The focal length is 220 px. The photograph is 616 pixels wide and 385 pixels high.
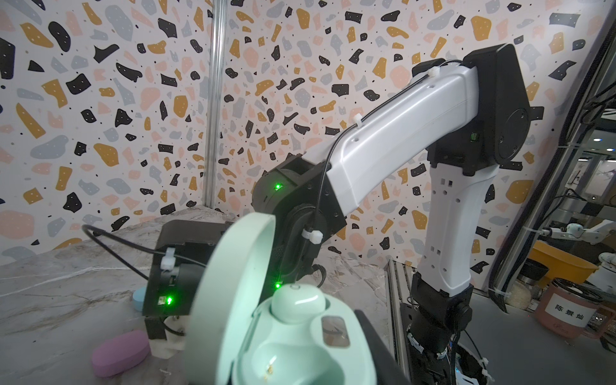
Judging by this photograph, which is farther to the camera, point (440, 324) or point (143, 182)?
point (143, 182)

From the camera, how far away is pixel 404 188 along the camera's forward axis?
2.262 ft

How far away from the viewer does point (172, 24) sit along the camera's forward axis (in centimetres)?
59.5

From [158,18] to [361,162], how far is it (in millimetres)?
703

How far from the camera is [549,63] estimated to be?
1.751ft

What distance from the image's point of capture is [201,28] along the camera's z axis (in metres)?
0.677

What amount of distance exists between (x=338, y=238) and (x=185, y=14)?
80.2cm

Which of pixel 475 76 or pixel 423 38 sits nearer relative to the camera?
pixel 475 76

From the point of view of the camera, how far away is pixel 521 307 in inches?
23.92

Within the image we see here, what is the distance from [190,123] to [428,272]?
0.793m

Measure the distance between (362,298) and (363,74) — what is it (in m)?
0.601

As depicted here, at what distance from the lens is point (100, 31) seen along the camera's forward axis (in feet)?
1.509

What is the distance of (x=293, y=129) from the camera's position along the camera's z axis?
753 millimetres

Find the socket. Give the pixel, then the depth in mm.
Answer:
[286, 363], 63 mm

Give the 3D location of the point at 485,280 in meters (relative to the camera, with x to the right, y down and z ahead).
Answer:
(0.551, 0.216, 0.649)

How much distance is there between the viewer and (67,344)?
297mm

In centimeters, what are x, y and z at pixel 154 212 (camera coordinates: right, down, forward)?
(-48.1, 2.8, 69.2)

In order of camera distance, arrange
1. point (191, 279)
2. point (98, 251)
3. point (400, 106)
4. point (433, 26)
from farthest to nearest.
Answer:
1. point (433, 26)
2. point (98, 251)
3. point (400, 106)
4. point (191, 279)
